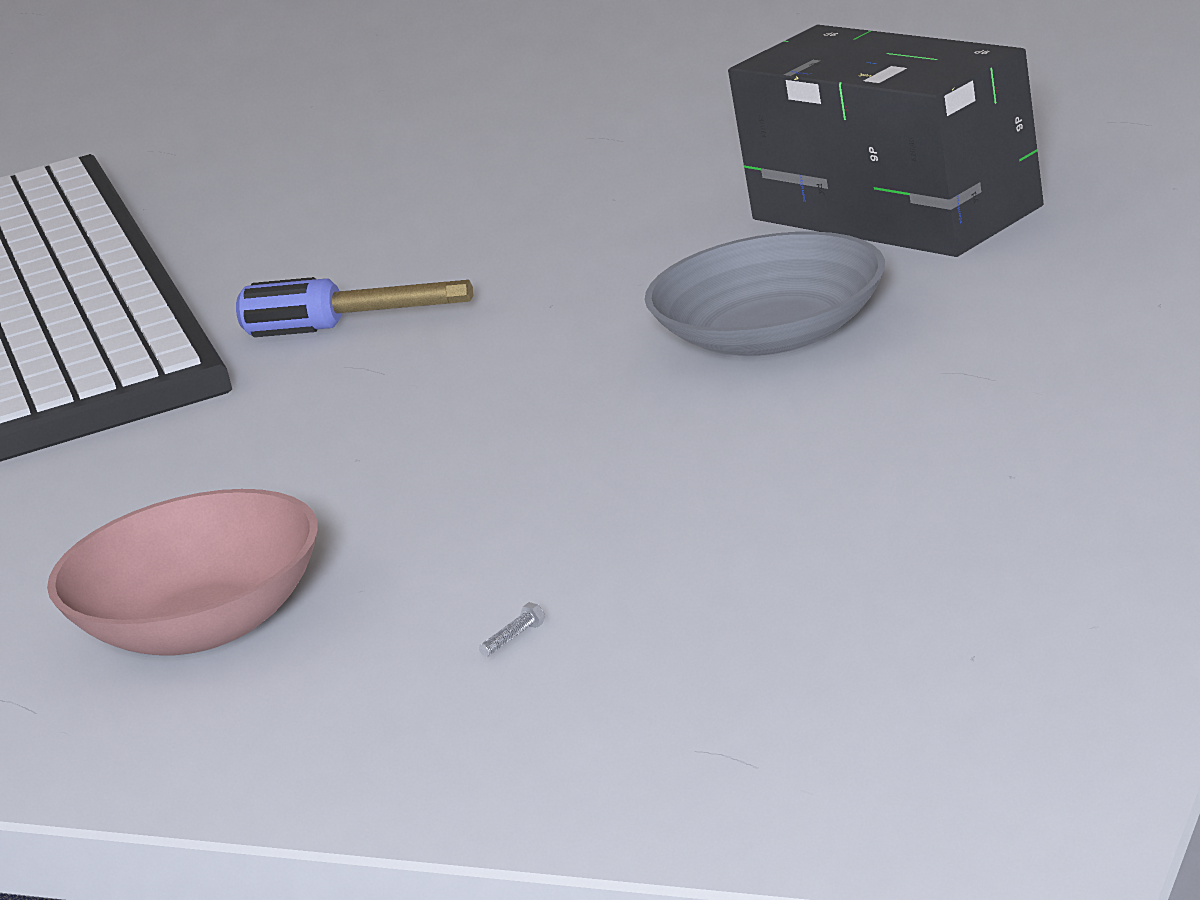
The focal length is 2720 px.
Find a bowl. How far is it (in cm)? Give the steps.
Pixel: (766, 291)
Endpoints: (655, 316), (882, 271)
Span in the image = √((882 - 655)² + (316 - 271)²) = 231 px
Physical span ≈ 9.6 cm
Depth = focal length × physical span / span in the image = 2720 × 9.6 / 231 = 113.0 cm
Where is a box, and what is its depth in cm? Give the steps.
Pixel: (888, 137)
Endpoints: (737, 123), (1037, 157)
Span in the image = √((1037 - 737)² + (157 - 123)²) = 302 px
Physical span ≈ 13.7 cm
Depth = focal length × physical span / span in the image = 2720 × 13.7 / 302 = 123.4 cm
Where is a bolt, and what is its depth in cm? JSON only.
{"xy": [514, 628], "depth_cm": 93.9}
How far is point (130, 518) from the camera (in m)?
1.022
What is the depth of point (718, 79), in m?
1.457
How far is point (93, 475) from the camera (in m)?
1.134
